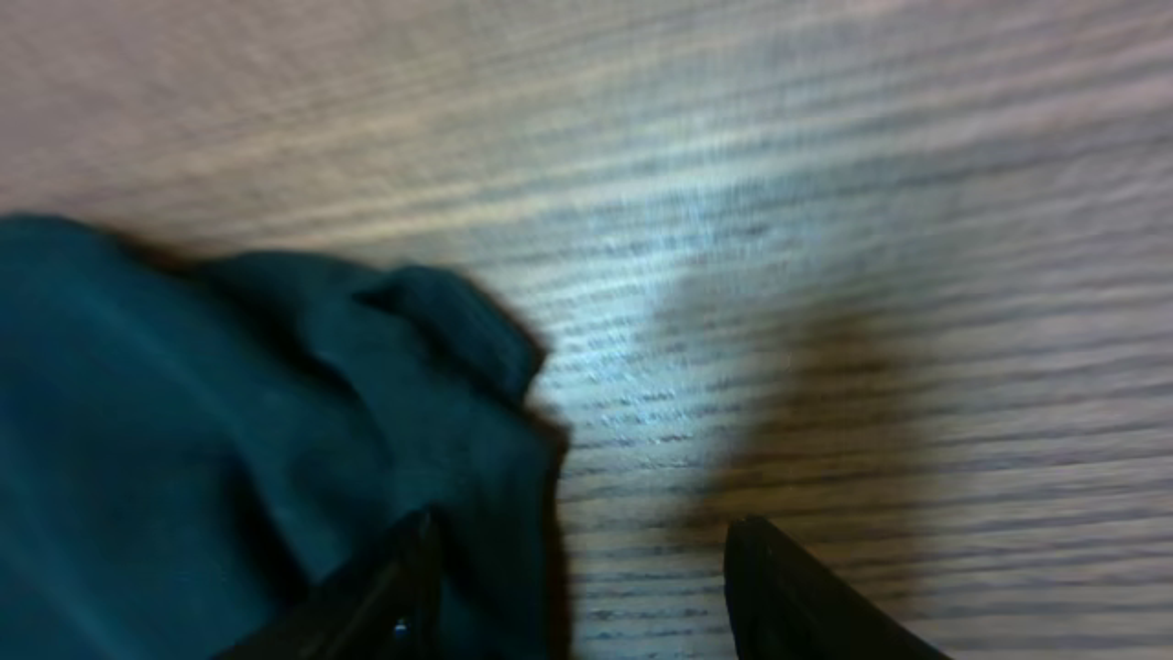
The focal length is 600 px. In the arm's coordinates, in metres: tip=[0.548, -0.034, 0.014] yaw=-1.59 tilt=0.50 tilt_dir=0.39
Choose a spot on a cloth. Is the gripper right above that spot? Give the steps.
Cloth: pixel (263, 400)
Going straight down, the gripper lands at: (601, 514)
Error right in the image ≈ -0.067 m
Error up in the image ≈ 0.021 m
Image right, in the arm's axes = (cos(yaw), sin(yaw)) = (cos(-1.59), sin(-1.59)) = (-0.019, -1.000)
Image up, in the arm's axes = (-sin(yaw), cos(yaw)) = (1.000, -0.019)
Move = error right · image right + error up · image up = -0.067 · (-0.019, -1.000) + 0.021 · (1.000, -0.019) = (0.022, 0.067) m
Goal = tip + move = (0.548, -0.034) + (0.022, 0.067) = (0.570, 0.033) m
Distance to move = √(0.022² + 0.067²) = 0.071 m
Lined up (within 0.02 m)? 0.071 ≥ 0.02, so no
